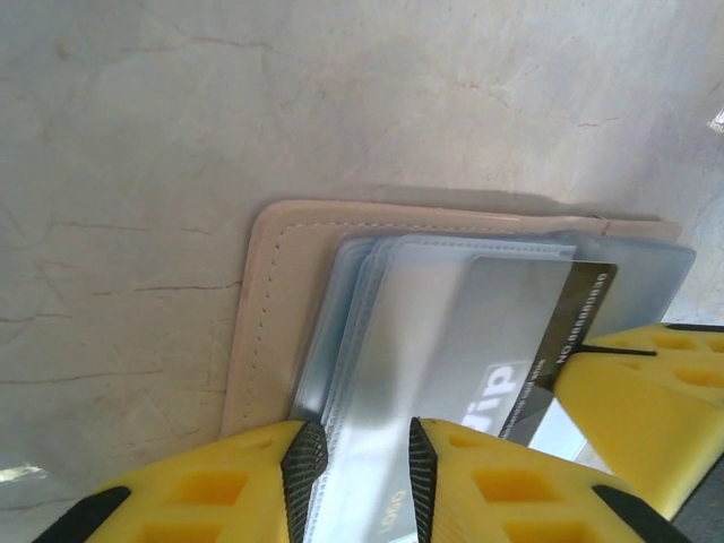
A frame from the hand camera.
Q1. I want to know how far the card holder at (282, 272) is from the camera. Round it.
A1. 3 inches

Q2. Along the viewing direction, how far away is the surface at (194, 407)? Round it.
A2. 3 inches

Q3. Report the point-to-point distance between the surface at (41, 447) and the dark credit card at (582, 308). Round it.
A3. 5 inches

Q4. How much deeper does the dark credit card at (582, 308) sit in the image than the surface at (41, 447)? Round it.
A4. 2 inches

Q5. Compute the depth of the surface at (592, 425) in camera coordinates. Round it.
A5. 5 inches

Q6. In terms of depth, which comes first from the camera: the surface at (655, 414) or the surface at (387, 76)?
A6. the surface at (387, 76)

Q7. How far away does the surface at (505, 420) sit from the point where this was shot? Round it.
A7. 5 inches

Q8. Distance of the card holder at (282, 272) relative to the surface at (113, 320)? Round it.
A8. 1 inch

